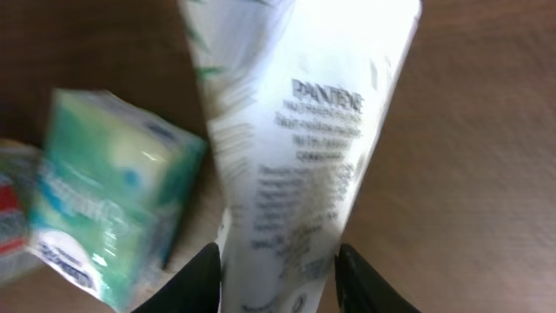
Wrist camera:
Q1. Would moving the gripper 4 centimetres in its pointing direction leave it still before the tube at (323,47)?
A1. nope

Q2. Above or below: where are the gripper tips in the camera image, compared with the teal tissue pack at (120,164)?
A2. below

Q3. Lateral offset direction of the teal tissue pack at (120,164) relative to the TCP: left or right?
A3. left

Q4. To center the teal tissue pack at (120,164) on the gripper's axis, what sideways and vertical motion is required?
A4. left: 0.055 metres / up: 0.027 metres

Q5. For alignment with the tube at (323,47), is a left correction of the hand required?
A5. nope

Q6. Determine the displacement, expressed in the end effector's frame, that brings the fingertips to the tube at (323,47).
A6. right: 0.015 metres / up: 0.065 metres / forward: 0.023 metres

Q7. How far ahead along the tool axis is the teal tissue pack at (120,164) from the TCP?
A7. 0.017 metres

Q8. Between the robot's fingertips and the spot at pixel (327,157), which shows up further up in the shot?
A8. the spot at pixel (327,157)

